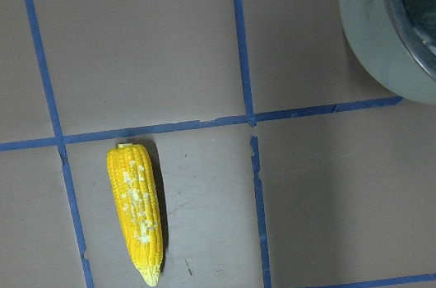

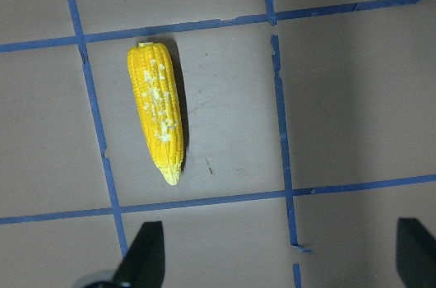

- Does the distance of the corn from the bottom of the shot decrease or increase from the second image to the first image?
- Decrease
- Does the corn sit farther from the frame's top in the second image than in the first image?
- No
